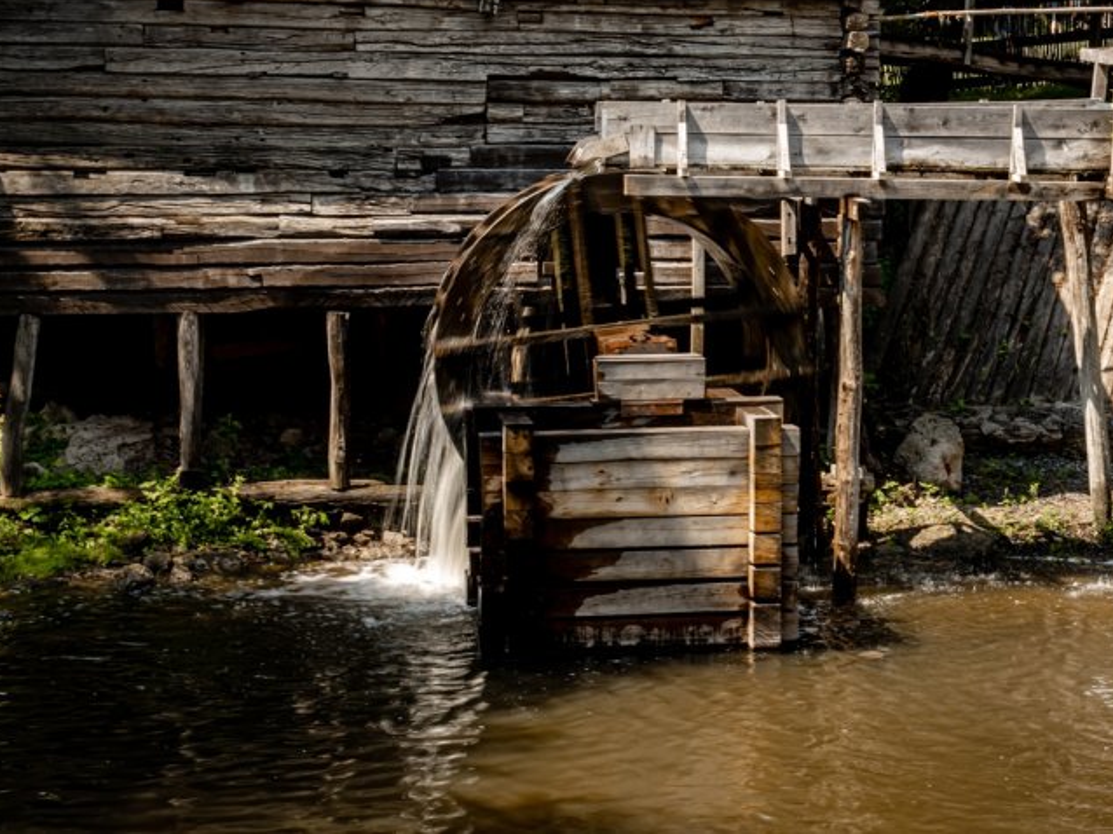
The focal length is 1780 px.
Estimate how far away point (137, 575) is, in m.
13.508
